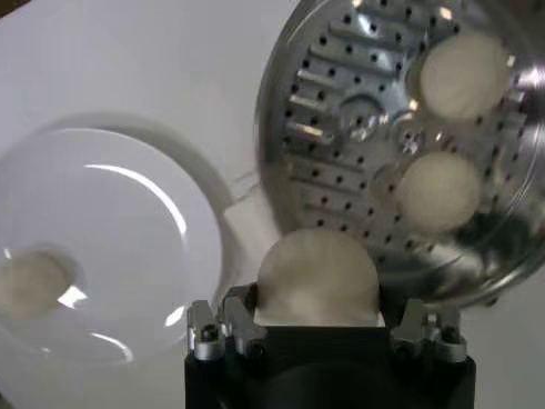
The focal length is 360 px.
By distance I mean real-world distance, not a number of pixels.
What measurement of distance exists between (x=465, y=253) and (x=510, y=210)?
64mm

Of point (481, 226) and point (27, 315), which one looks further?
point (27, 315)

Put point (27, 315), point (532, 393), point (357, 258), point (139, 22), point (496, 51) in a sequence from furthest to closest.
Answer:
1. point (532, 393)
2. point (27, 315)
3. point (139, 22)
4. point (496, 51)
5. point (357, 258)

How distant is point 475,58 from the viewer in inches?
11.34

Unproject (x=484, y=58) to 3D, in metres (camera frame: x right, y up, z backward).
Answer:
(0.176, 0.121, -0.287)

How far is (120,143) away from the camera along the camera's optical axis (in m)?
0.45

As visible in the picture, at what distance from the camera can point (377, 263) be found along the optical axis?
0.38m

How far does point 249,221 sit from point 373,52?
190 mm

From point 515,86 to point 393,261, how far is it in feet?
0.69

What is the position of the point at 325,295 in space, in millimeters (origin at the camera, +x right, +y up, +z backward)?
(31, -53, -210)

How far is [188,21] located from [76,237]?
0.31 metres

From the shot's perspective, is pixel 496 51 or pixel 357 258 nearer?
pixel 357 258

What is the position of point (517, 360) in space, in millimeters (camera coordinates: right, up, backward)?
(416, -264, -579)

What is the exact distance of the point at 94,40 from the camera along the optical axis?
1.456 ft

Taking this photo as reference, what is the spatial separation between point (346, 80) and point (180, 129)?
234mm

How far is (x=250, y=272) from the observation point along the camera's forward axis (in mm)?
522

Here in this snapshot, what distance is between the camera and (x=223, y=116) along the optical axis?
1.539 feet

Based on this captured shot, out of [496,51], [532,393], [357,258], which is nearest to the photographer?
[357,258]

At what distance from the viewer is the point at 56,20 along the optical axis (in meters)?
0.44

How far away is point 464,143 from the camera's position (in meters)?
0.34

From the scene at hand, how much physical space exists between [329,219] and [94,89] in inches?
12.87

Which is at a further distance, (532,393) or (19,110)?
(532,393)

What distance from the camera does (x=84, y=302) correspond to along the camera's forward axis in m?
0.52
